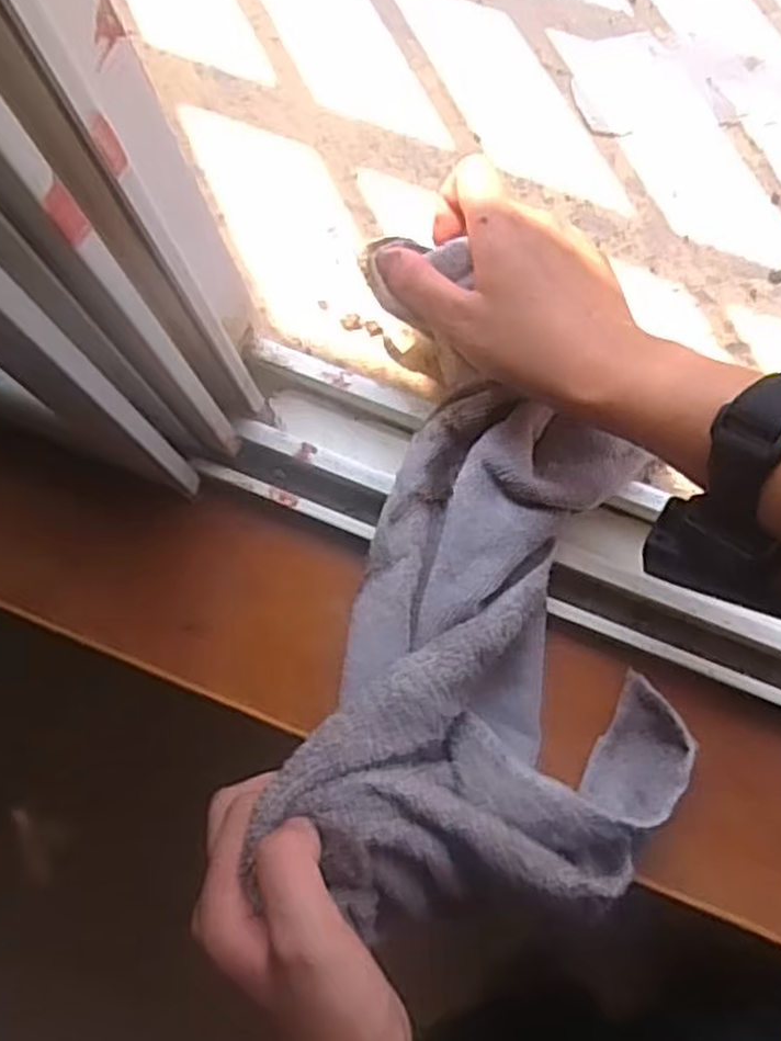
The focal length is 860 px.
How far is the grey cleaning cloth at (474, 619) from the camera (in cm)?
39.2
